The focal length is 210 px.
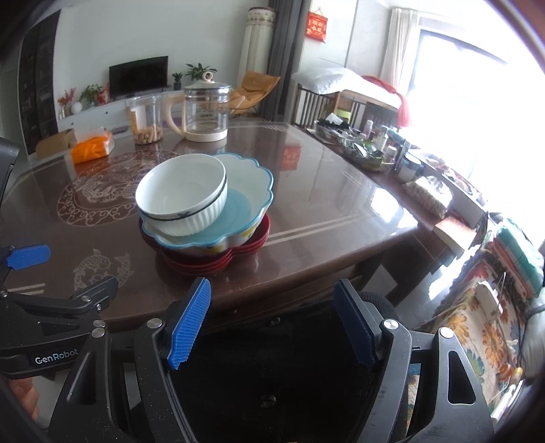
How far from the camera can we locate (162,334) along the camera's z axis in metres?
0.072

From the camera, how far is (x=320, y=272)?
30.7 cm

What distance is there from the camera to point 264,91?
6.533 ft

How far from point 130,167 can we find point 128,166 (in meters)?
0.013

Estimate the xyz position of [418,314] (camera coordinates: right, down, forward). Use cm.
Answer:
(99.1, 59.0, 104.6)

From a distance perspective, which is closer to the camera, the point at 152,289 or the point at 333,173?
the point at 152,289

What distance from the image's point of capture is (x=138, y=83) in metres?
1.939

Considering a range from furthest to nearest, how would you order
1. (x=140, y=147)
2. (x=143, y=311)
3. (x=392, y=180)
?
1. (x=392, y=180)
2. (x=140, y=147)
3. (x=143, y=311)

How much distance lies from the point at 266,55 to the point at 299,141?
2466 mm

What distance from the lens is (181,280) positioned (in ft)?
0.829

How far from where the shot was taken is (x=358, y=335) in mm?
80

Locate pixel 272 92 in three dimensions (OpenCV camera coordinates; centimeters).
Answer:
(3.9, -172.5, 234.1)

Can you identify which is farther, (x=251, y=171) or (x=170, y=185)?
(x=251, y=171)

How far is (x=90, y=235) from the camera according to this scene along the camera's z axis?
0.270 m

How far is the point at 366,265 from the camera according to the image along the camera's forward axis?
1.775 ft

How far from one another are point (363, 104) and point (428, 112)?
104.2 cm

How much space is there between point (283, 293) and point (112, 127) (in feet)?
10.237

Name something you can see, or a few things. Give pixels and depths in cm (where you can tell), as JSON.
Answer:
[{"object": "white ribbed bowl", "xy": [182, 194], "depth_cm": 24.6}, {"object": "glass kettle", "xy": [204, 112]}, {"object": "blue scalloped dish", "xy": [247, 201], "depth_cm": 25.3}, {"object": "black chair", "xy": [273, 375]}]
